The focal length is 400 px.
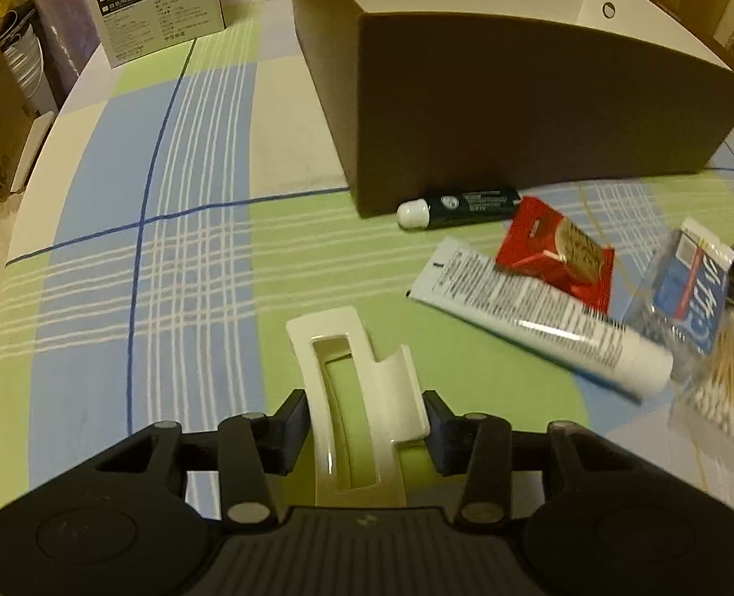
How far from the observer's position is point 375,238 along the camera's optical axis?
0.217 meters

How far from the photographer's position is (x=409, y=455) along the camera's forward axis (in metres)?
0.158

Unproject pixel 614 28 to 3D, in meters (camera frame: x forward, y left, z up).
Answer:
(0.303, -0.274, 0.300)

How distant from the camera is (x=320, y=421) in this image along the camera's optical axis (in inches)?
5.42

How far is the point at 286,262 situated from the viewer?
0.682 feet

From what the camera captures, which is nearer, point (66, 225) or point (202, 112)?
point (66, 225)

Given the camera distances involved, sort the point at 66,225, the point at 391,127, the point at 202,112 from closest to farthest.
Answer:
the point at 391,127 < the point at 66,225 < the point at 202,112

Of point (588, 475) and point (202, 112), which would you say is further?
point (202, 112)

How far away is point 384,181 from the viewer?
201mm

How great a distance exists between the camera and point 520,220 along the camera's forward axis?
20.0cm

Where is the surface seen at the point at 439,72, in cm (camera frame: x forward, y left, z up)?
(14.6, -3.0, 9.4)

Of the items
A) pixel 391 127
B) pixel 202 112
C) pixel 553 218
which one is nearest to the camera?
pixel 391 127

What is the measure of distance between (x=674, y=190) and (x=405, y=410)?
11.72 inches

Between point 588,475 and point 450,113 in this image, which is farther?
point 450,113

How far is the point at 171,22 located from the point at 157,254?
0.928ft

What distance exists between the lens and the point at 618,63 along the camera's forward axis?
0.148 m

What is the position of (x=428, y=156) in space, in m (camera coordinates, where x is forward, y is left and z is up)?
(0.192, -0.031, 0.072)

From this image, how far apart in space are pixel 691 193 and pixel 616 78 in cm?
17.9

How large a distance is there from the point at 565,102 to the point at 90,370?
0.946ft

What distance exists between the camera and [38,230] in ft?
0.705

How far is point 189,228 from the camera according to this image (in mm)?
217

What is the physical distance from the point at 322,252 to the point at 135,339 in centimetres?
11.2

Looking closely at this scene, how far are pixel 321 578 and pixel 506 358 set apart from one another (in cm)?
15.8
